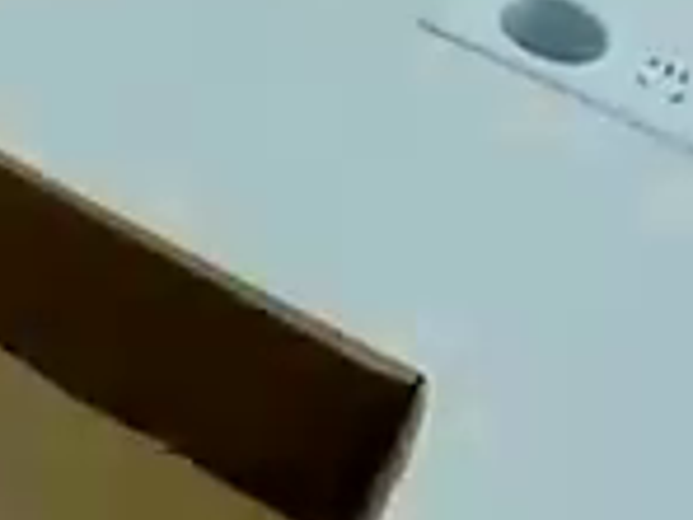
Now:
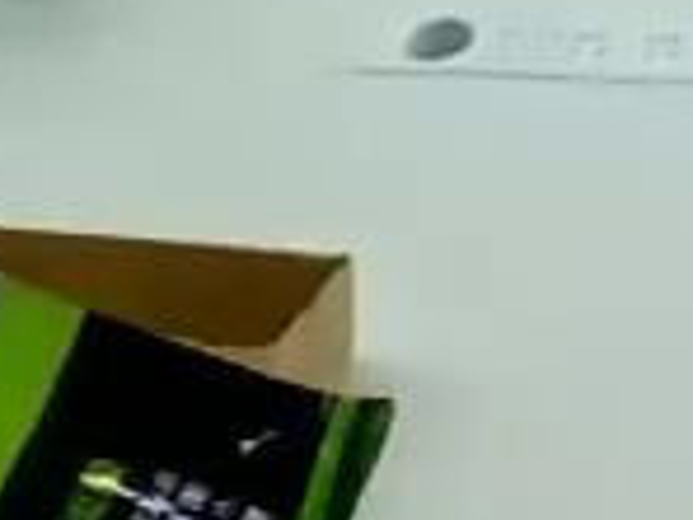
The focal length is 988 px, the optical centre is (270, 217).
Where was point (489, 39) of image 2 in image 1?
[618, 58]
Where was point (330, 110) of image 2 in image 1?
[367, 64]
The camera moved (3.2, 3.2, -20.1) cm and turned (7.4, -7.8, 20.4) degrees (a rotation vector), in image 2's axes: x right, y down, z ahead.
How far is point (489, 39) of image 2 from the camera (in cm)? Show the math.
In image 1: (618, 58)
Lens distortion: too large to triangulate
Depth by eye ≈ 53.7 cm
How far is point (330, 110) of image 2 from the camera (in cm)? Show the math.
In image 1: (367, 64)
Lens distortion: small
Without the rotation = (367, 64) rotated by (-7.4, 7.8, -20.4) degrees = (463, 141)
Parallax in x = 463 - 330 = 133 px
Pixels from centre = 463 - 270 = 193 px
Depth = (focal length * move right - pixels from centre * move ahead) / parallax = (988 * 3.2 - 193 * (-20.1)) / 133 = (3161.6 - (-3879.3)) / 133 = 7040.9 / 133 = 52.9 cm
